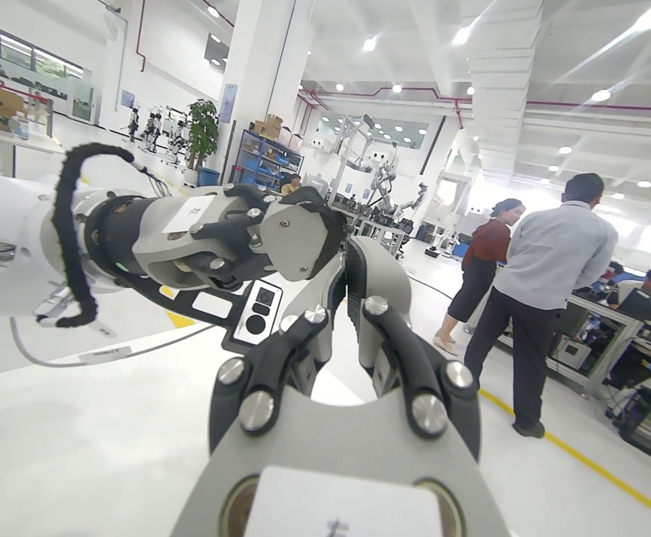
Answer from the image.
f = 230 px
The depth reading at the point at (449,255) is 6.8 m.
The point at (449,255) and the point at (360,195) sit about 3.7 m from each other.
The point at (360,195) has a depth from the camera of 4.7 m.
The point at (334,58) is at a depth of 5.9 m.
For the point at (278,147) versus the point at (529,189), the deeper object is the point at (529,189).
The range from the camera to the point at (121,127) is 5.3 m.
